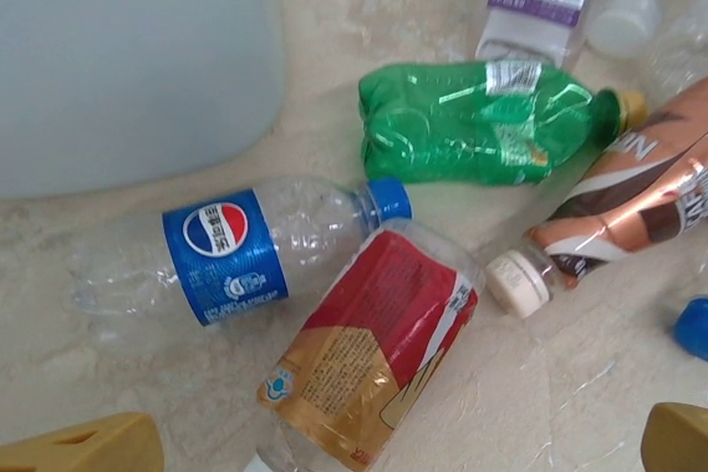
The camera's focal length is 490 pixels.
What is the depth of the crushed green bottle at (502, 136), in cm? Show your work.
Real size ~ 6.6 cm
Opposite edges: (502, 59), (502, 184)
Size in pixels = 184 - 59 = 125 px
Depth = focal length * real size / size in pixels = 490 * 6.6 / 125 = 25.9 cm
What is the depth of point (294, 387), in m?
0.193
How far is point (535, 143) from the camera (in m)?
0.260
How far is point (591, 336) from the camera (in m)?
0.250
